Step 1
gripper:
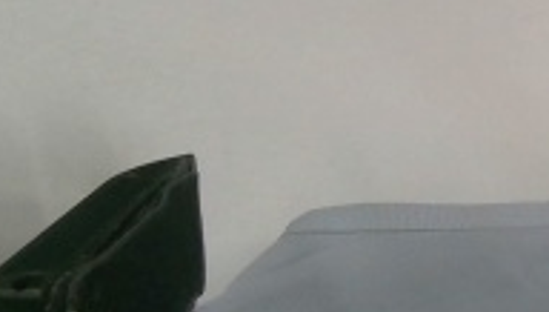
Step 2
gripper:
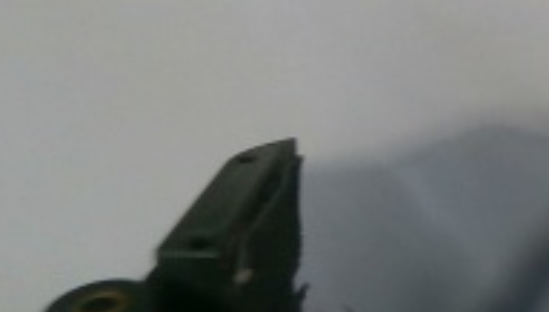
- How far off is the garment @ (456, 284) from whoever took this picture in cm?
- ~18 centimetres
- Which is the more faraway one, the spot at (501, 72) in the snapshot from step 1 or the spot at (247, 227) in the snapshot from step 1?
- the spot at (501, 72) in the snapshot from step 1
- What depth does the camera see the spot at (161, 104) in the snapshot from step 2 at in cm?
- ~25 centimetres
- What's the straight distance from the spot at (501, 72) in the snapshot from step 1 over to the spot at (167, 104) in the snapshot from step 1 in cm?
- ~17 centimetres
